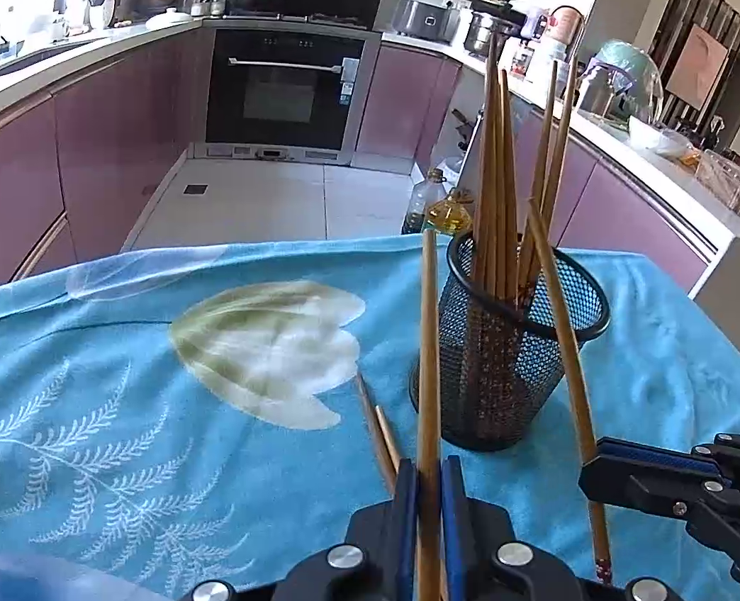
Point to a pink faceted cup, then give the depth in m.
I can't see the pink faceted cup here.
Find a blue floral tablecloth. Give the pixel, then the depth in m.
(67, 399), 0.21 m
